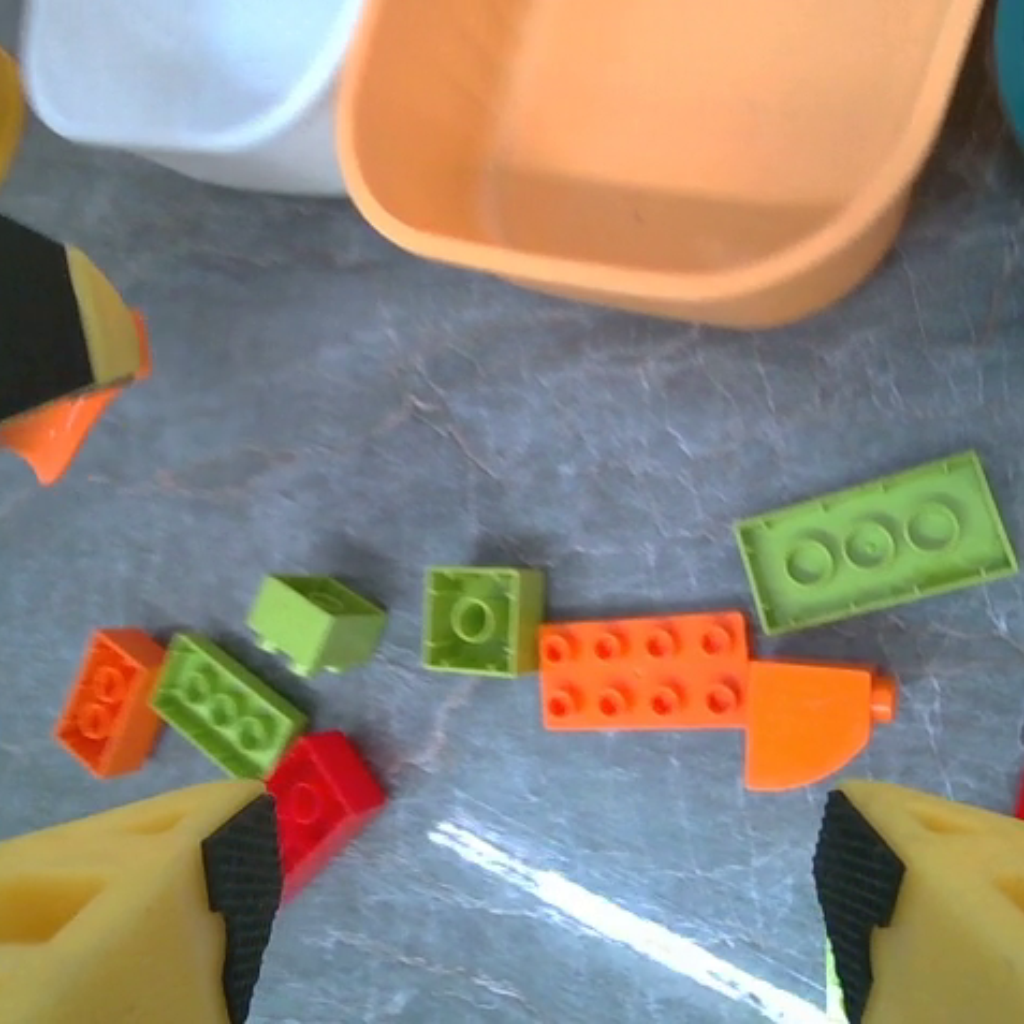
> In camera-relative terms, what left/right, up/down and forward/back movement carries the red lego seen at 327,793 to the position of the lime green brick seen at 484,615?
right by 52 millimetres, up by 60 millimetres, back by 11 millimetres
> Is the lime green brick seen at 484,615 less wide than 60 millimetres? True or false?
true
